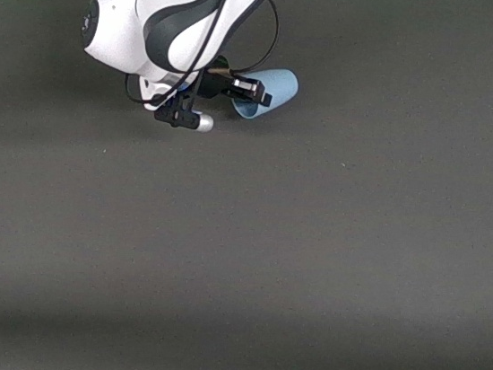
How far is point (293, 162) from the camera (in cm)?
108.3
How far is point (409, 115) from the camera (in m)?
1.10
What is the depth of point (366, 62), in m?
1.15
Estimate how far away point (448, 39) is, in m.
1.16
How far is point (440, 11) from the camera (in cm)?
117.7
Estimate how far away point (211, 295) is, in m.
1.01
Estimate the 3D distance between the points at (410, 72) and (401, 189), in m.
0.24
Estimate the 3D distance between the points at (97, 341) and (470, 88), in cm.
83.1
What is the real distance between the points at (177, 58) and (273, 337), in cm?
53.0
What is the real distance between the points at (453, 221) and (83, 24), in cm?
72.2
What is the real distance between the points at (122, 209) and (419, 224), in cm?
53.0
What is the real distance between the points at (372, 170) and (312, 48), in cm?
26.8
